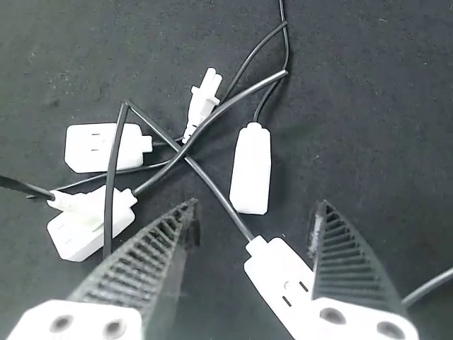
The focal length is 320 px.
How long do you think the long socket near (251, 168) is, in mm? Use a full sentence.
The estimated length of the long socket near (251, 168) is 57 millimetres.
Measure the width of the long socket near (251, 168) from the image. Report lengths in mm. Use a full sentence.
To fit around the long socket near (251, 168), the fingers should spread 23 millimetres.
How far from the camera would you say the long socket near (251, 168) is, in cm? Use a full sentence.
Looking through the camera, the long socket near (251, 168) is about 18.7 centimetres away.
